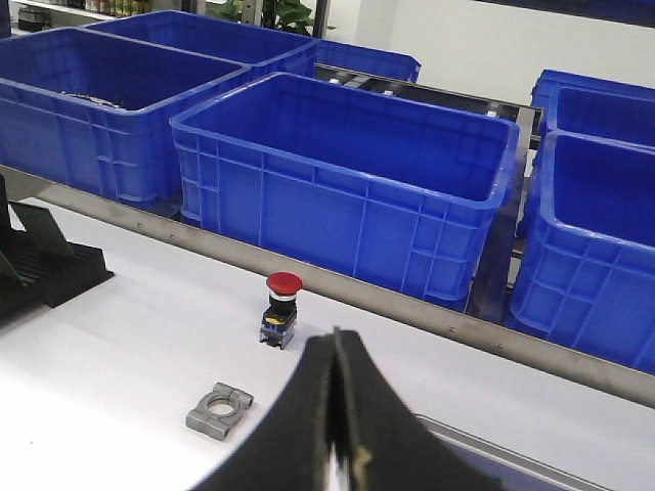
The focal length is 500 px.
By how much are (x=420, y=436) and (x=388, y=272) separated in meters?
0.54

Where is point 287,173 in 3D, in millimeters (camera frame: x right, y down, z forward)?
(-53, -73, 594)

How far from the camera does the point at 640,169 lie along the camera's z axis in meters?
0.69

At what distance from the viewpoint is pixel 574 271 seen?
51.7cm

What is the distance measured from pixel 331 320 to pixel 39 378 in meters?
0.30

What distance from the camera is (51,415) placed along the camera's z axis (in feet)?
1.35

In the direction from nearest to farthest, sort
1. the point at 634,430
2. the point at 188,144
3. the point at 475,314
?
1. the point at 634,430
2. the point at 475,314
3. the point at 188,144

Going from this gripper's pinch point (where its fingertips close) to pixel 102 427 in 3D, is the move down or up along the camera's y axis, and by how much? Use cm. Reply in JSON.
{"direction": "down", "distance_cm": 12.4}

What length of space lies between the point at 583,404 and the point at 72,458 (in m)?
0.48

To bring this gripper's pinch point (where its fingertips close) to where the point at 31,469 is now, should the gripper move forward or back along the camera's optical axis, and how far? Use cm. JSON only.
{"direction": "forward", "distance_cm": 24.8}

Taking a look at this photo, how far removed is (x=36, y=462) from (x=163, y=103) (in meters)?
0.48

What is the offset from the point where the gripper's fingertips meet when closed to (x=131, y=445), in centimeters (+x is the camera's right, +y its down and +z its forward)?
(-15.8, 13.4, 28.1)

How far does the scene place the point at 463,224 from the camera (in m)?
0.54

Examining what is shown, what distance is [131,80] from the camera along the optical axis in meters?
0.98

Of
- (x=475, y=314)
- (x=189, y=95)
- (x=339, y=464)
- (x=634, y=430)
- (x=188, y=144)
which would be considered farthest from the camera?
(x=189, y=95)

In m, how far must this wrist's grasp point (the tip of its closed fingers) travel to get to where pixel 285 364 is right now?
0.41

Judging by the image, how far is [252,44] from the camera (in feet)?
3.71

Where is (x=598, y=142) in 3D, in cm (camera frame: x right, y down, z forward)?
(36.8, -12.7, 69.8)

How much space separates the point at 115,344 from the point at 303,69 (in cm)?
70.7

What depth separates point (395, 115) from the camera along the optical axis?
785mm

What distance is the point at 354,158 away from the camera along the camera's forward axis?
0.84m

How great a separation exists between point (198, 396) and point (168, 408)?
0.03 meters

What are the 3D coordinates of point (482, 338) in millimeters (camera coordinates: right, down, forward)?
(176, 120, 584)

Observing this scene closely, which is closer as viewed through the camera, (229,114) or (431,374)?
(431,374)

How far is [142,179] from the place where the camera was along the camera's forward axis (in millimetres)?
708

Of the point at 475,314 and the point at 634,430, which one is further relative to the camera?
the point at 475,314

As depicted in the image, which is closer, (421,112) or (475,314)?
(475,314)
